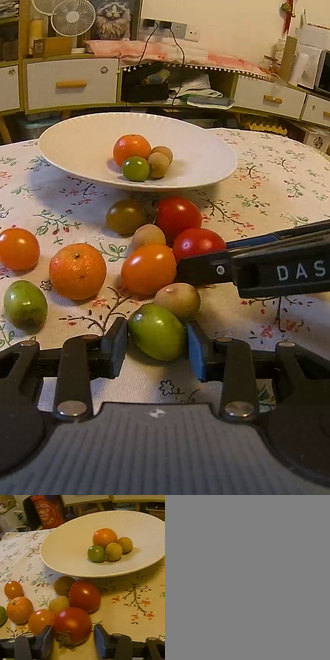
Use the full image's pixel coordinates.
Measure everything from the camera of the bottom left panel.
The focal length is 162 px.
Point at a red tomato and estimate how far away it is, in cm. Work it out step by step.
Location: (73, 624)
Edge pixels: (59, 613), (89, 634)
Span in the image = √((89 − 59)² + (634 − 613)²) = 37 px
Physical span ≈ 3.6 cm
Distance from the camera = focal length × physical span / span in the image = 162 × 3.6 / 37 = 15.8 cm
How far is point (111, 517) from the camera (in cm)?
29.0
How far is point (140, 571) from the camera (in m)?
0.21
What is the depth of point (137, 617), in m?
0.16
